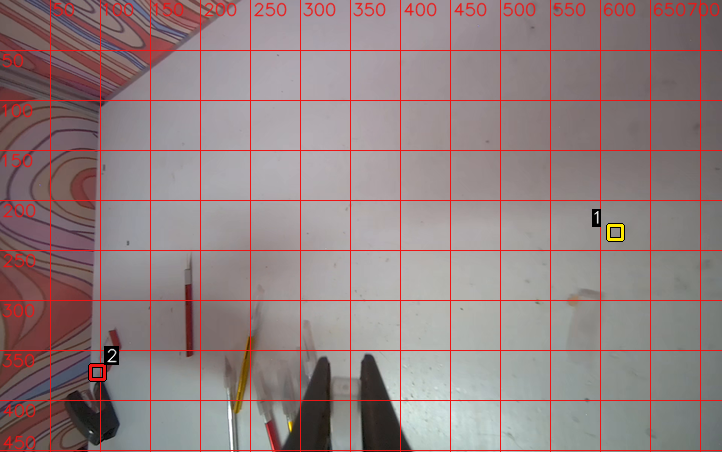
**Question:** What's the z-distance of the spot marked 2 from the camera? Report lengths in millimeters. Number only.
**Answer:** 504

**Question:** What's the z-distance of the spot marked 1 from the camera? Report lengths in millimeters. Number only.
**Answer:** 163

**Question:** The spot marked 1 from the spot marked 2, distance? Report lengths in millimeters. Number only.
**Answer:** 801

